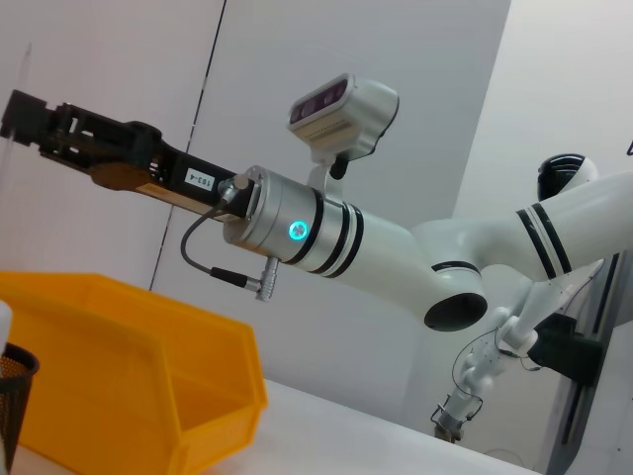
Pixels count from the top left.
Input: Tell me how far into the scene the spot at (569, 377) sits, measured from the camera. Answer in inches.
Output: about 75.0 in
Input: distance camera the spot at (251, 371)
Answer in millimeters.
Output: about 534 mm
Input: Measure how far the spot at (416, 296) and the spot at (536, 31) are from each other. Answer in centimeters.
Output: about 207.8 cm
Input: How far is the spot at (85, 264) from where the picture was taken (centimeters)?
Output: about 73.2 cm
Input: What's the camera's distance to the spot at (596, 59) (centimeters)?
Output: about 221.9 cm
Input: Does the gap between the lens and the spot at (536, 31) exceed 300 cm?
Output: no
